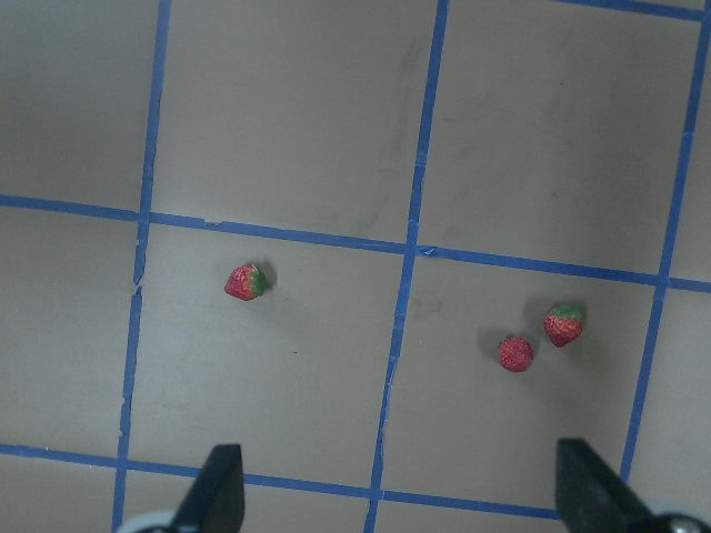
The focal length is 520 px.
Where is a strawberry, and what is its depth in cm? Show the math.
Pixel: (563, 321)
Endpoints: (548, 333), (581, 313)
Span in the image = sqrt((581 - 548)^2 + (333 - 313)^2) = 39 px
Real span: about 3.4 cm
Distance from the camera = focal length * real span / span in the image = 520 * 3.4 / 39 = 45.3 cm
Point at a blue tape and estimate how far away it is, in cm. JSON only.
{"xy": [161, 219], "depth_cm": 46.6}
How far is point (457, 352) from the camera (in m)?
0.482
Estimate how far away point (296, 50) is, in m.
0.453
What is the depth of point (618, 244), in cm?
47.3
